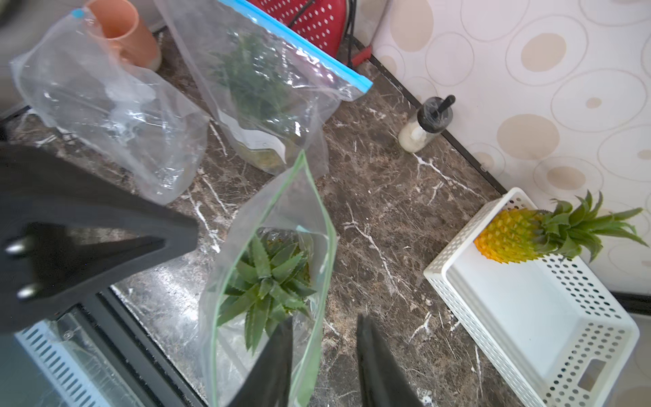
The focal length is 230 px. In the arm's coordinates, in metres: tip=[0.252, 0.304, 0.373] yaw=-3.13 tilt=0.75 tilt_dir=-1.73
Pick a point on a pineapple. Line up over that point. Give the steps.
Pineapple: pixel (263, 278)
Where the gripper would land: (295, 284)
Error right in the picture ≈ -0.040 m
Error up in the picture ≈ 0.015 m
Picture right, in the arm's axes = (cos(yaw), sin(yaw)) = (cos(-3.13), sin(-3.13)) = (-1.000, -0.012)
Picture up, in the arm's axes = (-sin(yaw), cos(yaw)) = (0.012, -1.000)
Move = error right × picture right + error up × picture up = -0.040 × (-1.000, -0.012) + 0.015 × (0.012, -1.000) = (0.040, -0.015) m
Target = tip + move = (0.252, 0.304) + (0.040, -0.015) = (0.292, 0.289) m
Length of the move = √(0.040² + (-0.015)²) = 0.043 m
Lined up to begin with (within 0.02 m)? 0.043 ≥ 0.02, so no
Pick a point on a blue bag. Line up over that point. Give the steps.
Blue bag: pixel (260, 92)
Where the gripper would land: (295, 284)
Error right in the picture ≈ -0.055 m
Error up in the picture ≈ 0.199 m
Picture right, in the arm's axes = (cos(yaw), sin(yaw)) = (cos(-3.13), sin(-3.13)) = (-1.000, -0.012)
Picture up, in the arm's axes = (-sin(yaw), cos(yaw)) = (0.012, -1.000)
Move = error right × picture right + error up × picture up = -0.055 × (-1.000, -0.012) + 0.199 × (0.012, -1.000) = (0.057, -0.198) m
Target = tip + move = (0.252, 0.304) + (0.057, -0.198) = (0.309, 0.106) m
Length of the move = √(0.057² + (-0.198)²) = 0.206 m
Lined up to begin with (within 0.02 m)? 0.206 ≥ 0.02, so no
